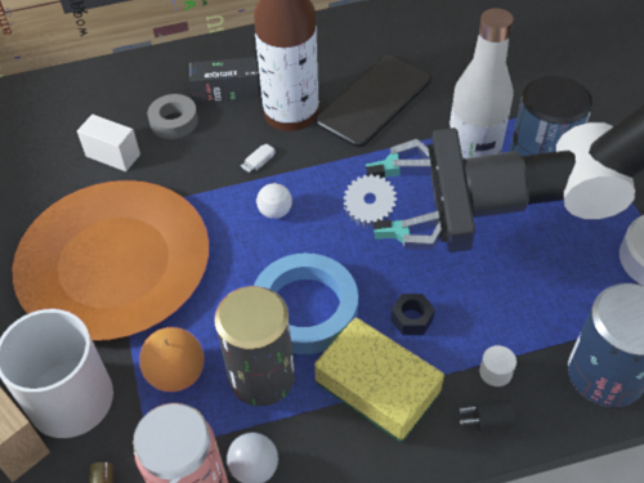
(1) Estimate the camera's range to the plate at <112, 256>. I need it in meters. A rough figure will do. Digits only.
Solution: 0.94
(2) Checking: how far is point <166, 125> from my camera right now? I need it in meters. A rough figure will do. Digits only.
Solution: 1.04
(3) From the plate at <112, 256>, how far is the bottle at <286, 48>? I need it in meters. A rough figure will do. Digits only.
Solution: 0.31
